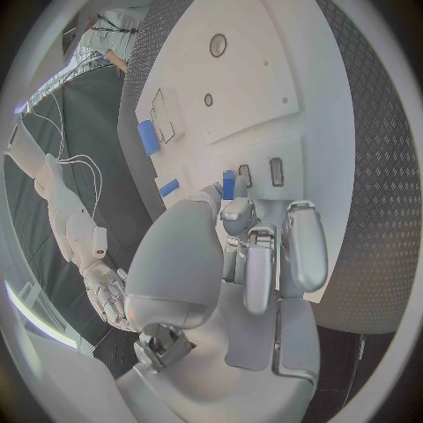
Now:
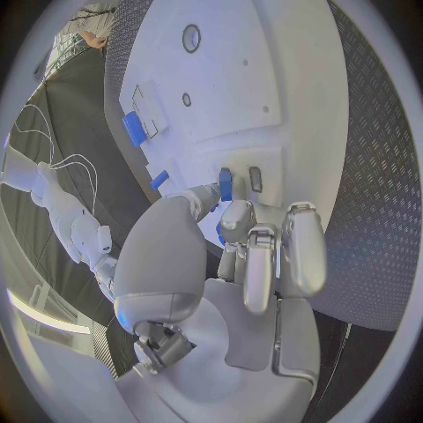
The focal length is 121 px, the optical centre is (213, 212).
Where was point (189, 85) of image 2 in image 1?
[212, 85]
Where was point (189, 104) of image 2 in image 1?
[210, 104]
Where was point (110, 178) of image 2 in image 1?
[115, 196]
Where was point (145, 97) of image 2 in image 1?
[166, 100]
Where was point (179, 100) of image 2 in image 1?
[201, 101]
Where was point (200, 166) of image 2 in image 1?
[216, 170]
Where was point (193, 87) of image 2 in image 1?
[216, 87]
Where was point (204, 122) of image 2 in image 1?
[225, 119]
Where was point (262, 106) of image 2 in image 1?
[281, 97]
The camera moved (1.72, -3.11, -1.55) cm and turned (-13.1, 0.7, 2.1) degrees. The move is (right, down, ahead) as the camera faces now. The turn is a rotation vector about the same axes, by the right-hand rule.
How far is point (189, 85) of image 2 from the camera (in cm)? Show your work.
Match in image 1: (212, 85)
Lens distortion: too large to triangulate
Depth by eye ≈ 9.2 cm
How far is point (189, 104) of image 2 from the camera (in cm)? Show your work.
Match in image 1: (210, 104)
Lens distortion: too large to triangulate
Depth by eye ≈ 10.6 cm
